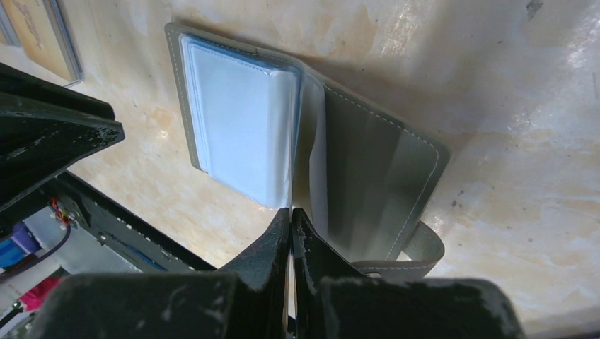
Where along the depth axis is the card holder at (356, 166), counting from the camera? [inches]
5.7 in
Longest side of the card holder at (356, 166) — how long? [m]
0.156 m
